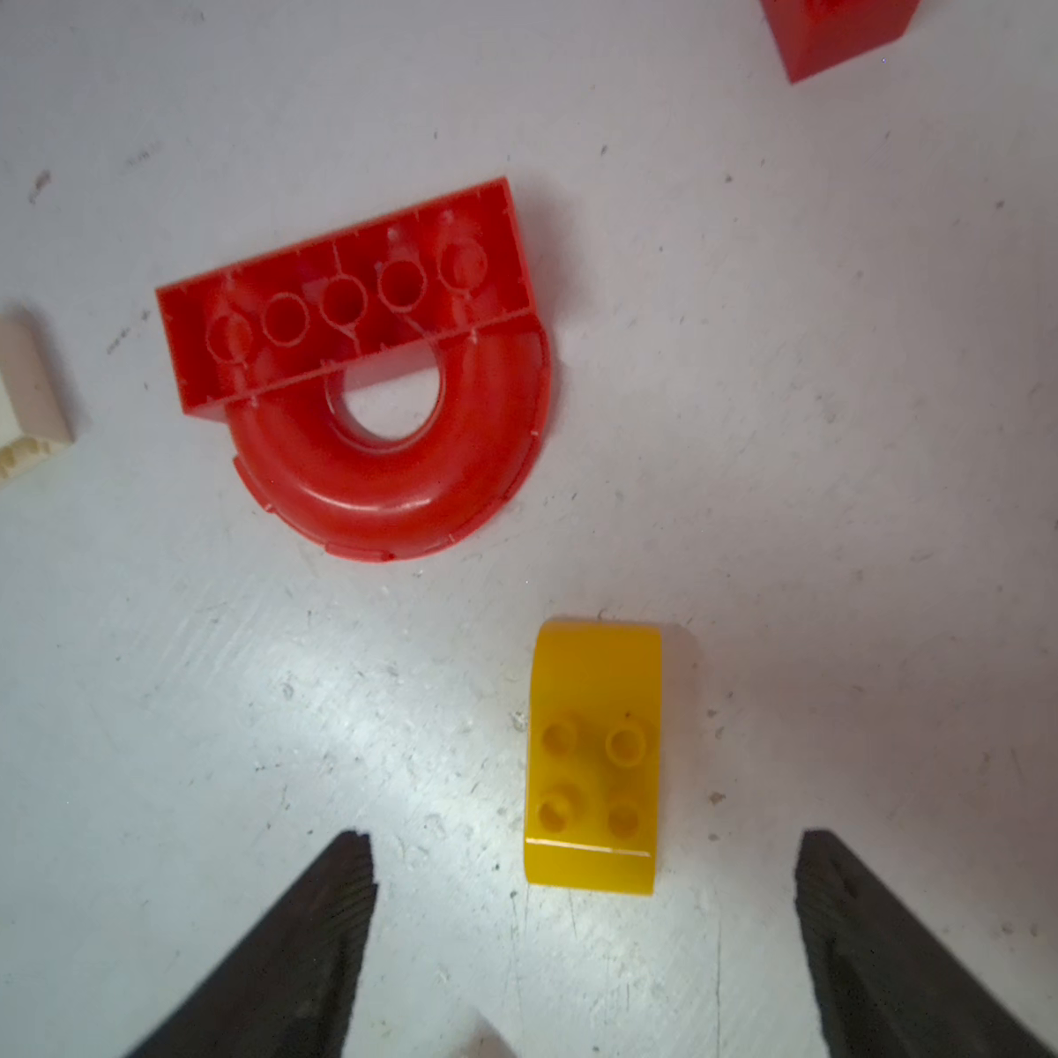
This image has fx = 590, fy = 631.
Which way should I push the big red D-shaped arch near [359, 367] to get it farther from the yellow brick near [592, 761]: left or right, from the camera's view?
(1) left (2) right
(1)
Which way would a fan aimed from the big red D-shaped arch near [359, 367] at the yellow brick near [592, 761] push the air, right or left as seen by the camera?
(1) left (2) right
(2)
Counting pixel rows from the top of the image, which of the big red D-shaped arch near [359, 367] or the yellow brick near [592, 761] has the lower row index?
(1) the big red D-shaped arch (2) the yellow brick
(1)
